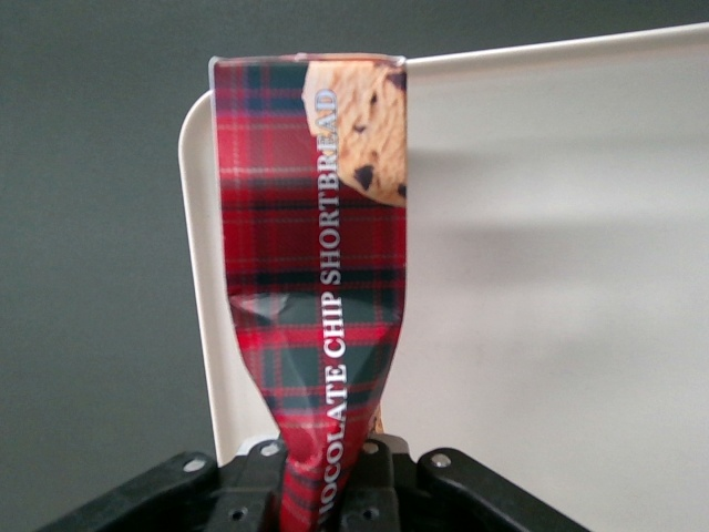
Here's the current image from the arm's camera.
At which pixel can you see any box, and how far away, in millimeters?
column 316, row 277, 79mm
